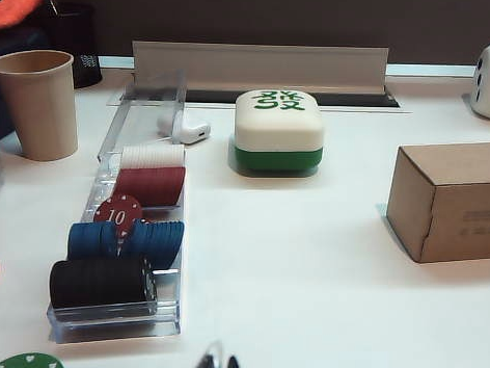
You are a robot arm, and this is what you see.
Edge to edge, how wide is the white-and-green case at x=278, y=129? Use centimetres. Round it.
~8 cm
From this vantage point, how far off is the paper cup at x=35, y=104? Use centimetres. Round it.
~45 cm
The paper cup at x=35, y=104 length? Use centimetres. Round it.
~11 cm
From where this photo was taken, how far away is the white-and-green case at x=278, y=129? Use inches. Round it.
~17 in
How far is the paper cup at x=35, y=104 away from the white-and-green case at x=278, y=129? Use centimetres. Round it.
~23 cm
